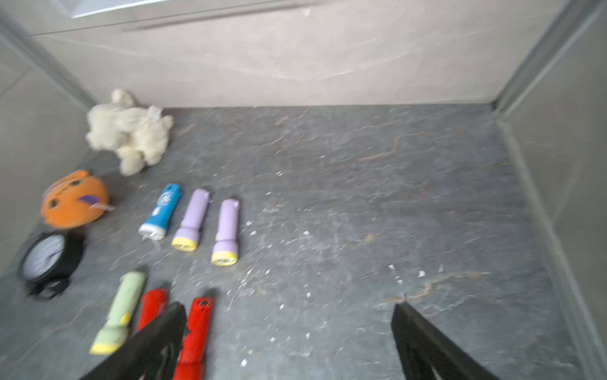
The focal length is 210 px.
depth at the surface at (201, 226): 470 mm
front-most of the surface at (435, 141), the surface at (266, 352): The surface at (266, 352)
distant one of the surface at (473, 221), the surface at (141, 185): The surface at (141, 185)
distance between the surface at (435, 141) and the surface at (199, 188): 556 mm
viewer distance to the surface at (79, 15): 375 mm
